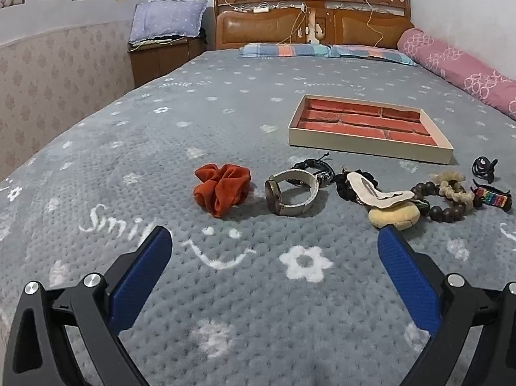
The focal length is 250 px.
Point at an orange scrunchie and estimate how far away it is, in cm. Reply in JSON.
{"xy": [222, 187], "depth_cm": 29.0}
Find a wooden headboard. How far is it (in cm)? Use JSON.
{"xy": [310, 18], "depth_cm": 186.1}
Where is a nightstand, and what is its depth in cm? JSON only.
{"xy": [159, 56], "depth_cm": 181.6}
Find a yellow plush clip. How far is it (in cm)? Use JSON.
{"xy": [393, 214], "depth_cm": 24.8}
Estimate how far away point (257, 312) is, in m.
0.190
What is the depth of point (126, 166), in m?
0.396
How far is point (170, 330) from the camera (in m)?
0.166
